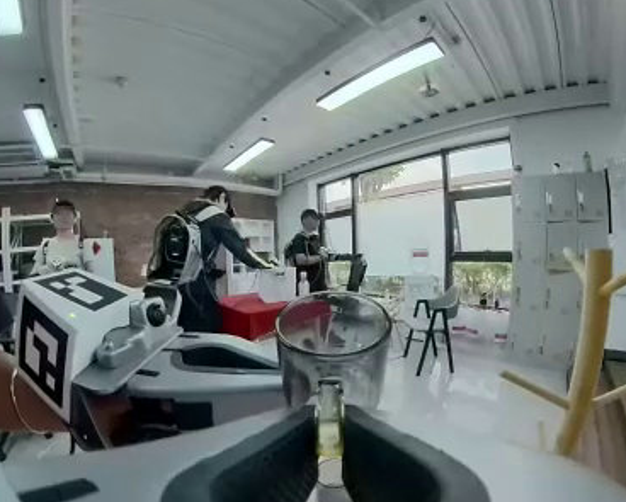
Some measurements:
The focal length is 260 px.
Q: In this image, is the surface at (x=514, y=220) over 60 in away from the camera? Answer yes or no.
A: yes
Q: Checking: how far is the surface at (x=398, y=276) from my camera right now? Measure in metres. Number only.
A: 4.001
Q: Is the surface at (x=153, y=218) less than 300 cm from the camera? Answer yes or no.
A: no
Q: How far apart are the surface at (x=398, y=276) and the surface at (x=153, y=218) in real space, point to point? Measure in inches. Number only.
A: 169.9
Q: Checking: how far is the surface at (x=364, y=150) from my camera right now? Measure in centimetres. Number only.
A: 397.2
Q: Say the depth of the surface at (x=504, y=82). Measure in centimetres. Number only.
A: 211.8
